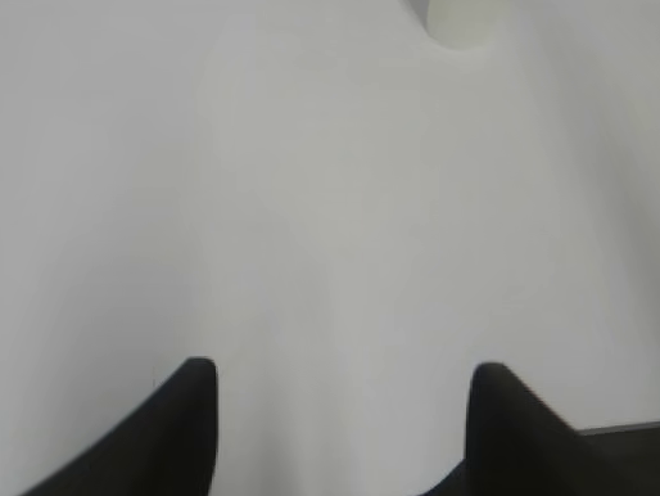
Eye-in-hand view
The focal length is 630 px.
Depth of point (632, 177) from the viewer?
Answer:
0.457 meters.
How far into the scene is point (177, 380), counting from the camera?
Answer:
0.106 meters.
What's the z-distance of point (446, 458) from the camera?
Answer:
0.340 meters.
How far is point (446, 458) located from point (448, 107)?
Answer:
0.262 meters.
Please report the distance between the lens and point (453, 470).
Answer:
0.339 meters.
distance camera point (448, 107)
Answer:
0.481 meters.
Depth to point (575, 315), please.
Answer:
0.392 meters.
